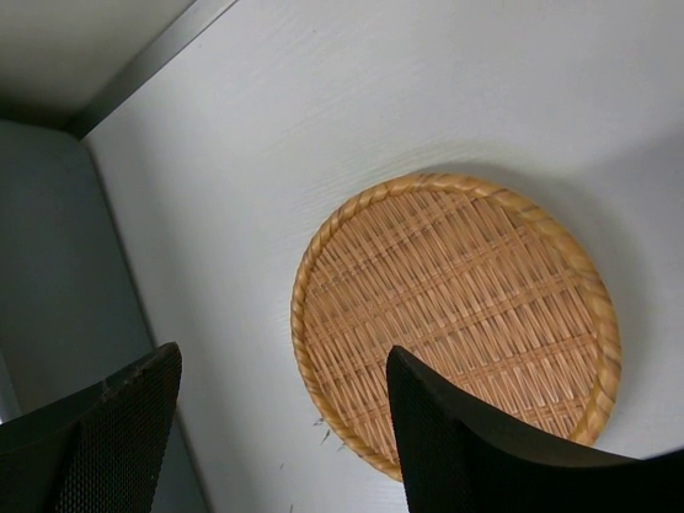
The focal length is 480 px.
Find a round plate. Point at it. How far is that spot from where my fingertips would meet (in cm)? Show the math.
Where the fingertips would meet: at (282, 353), depth ≈ 14.9 cm
Round plate: at (447, 267), depth ≈ 24.9 cm
Forward = object depth − fingertip depth = 24.9 − 14.9 = 10.0 cm
Right of the fingertips ≈ 8.1 cm
Down from the fingertips ≈ -3.2 cm
Total distance = √(forward² + right² + down²) = √(10.0² + 8.1² + (-3.2)²) = 13.3 cm
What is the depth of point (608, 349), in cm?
20.7
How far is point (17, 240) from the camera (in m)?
0.34
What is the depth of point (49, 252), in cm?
36.1
